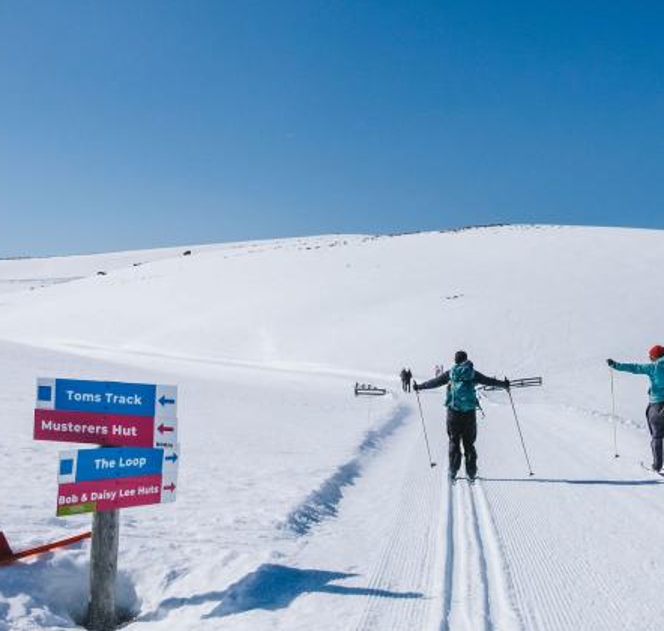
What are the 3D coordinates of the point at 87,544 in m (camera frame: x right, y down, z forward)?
(-2.25, 2.11, 5.80)

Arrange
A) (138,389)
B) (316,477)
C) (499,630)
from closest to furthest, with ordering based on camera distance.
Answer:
1. (499,630)
2. (138,389)
3. (316,477)

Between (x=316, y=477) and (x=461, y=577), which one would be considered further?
(x=316, y=477)

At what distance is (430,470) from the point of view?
9811 millimetres

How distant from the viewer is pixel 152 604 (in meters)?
4.86

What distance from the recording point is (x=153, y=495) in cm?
489

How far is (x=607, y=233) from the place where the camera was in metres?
62.8

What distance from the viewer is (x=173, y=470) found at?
504cm

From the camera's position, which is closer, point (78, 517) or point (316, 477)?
point (78, 517)

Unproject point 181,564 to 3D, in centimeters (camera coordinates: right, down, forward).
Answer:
(-130, 213, 542)

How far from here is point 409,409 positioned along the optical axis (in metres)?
21.6

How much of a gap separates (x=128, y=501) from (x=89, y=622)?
85cm

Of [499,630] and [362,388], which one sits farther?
[362,388]

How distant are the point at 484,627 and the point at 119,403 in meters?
3.00

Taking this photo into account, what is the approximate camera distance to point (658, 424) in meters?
9.37

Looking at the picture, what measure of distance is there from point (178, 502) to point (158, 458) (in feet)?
8.91

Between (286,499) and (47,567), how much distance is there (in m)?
2.95

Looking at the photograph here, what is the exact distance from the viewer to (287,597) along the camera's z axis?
15.4 ft

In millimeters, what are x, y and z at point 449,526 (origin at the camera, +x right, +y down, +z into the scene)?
(1216, 2172, 6442)

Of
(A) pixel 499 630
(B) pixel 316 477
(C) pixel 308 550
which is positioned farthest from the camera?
(B) pixel 316 477

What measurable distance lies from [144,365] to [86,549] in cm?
2811

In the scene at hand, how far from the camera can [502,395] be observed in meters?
26.1

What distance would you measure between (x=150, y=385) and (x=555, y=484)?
6189 millimetres
